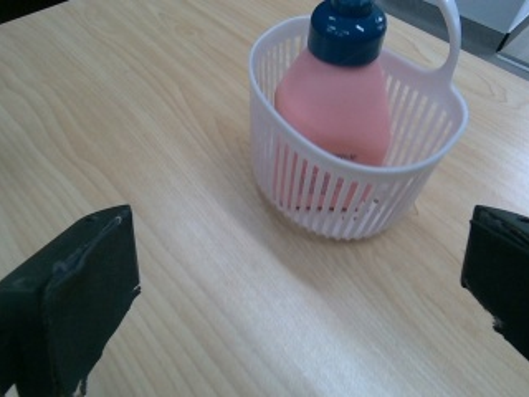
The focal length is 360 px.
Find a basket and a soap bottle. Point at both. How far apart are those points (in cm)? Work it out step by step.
Basket: at (371, 194), depth ≈ 19.1 cm
Soap bottle: at (333, 105), depth ≈ 18.9 cm
Offset in the image plane ≈ 5.1 cm
Depth offset = 19.1 - 18.9 = 0.2 cm
Straight-line distance = √(offset in the image plane² + depth offset²) = √(5.1² + 0.2²) = 5.1 cm
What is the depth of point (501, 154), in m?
0.30
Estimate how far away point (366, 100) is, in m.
0.19
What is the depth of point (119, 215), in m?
0.08
